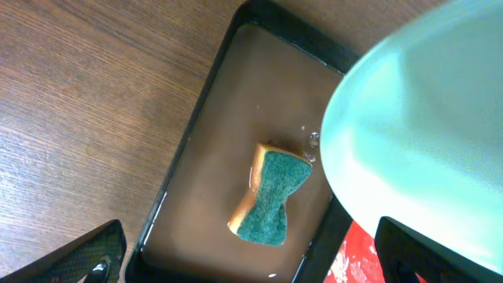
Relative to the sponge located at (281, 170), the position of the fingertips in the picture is lower.
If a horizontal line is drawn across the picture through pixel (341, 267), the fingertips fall above it.
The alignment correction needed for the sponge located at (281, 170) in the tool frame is 1.0 in to the right and 2.2 in down.
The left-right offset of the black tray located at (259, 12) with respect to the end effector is 0.2 in to the right.
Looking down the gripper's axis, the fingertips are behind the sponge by 5.1 in.
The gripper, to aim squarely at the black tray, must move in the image up.
